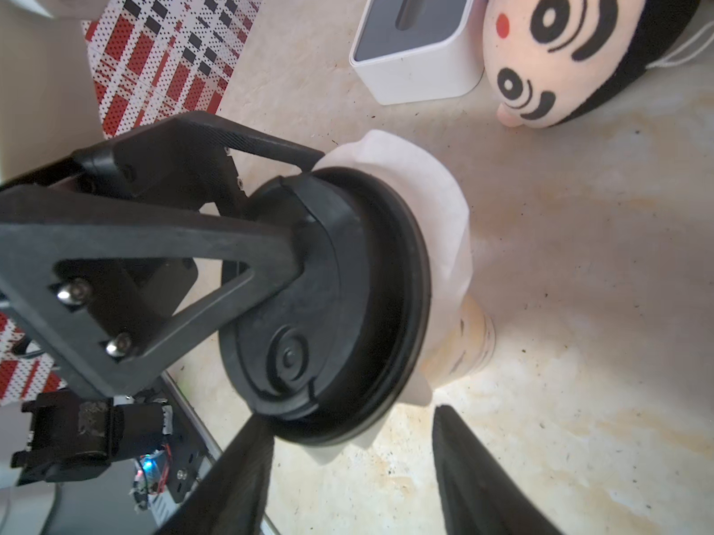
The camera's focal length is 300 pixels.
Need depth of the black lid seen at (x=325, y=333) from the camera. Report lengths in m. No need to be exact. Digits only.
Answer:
0.08
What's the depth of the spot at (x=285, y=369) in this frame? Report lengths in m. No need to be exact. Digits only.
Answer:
0.09
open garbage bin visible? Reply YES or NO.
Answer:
NO
